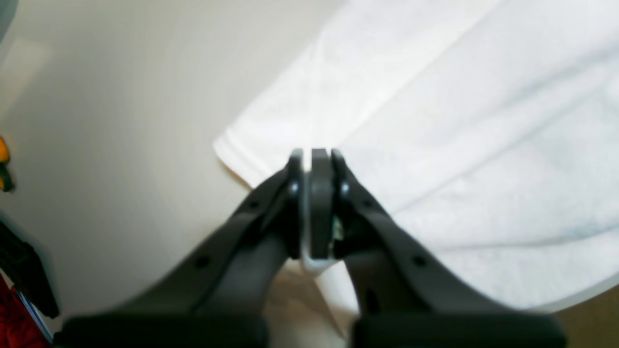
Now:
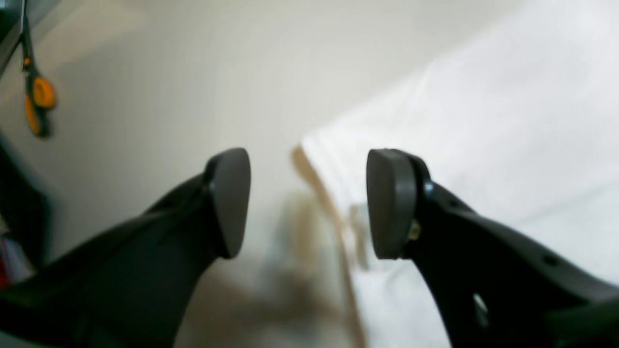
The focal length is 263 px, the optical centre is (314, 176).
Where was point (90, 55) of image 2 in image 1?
[18, 102]
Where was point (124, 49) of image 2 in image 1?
[42, 88]
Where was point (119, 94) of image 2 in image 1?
[53, 134]
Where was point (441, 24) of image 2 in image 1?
out of view
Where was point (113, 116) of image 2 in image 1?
[56, 158]
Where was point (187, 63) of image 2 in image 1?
[97, 88]
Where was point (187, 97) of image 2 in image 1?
[109, 123]
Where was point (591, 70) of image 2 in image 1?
out of view
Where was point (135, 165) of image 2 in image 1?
[89, 201]
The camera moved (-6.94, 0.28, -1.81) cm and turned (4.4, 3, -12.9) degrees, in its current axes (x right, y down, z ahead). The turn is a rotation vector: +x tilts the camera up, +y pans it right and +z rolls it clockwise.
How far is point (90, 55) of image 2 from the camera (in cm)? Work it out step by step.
In image 1: (18, 102)
Lens distortion: too large to triangulate
Estimated depth: about 31.1 cm
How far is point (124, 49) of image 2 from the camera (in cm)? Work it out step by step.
In image 1: (42, 88)
Lens distortion: too large to triangulate
Estimated depth: about 28.9 cm
